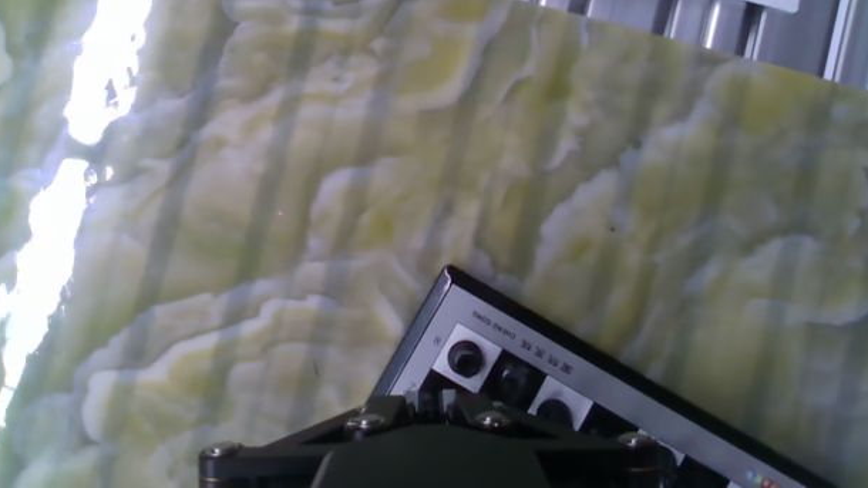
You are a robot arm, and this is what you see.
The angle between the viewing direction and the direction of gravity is 1°.
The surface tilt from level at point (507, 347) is 4°.
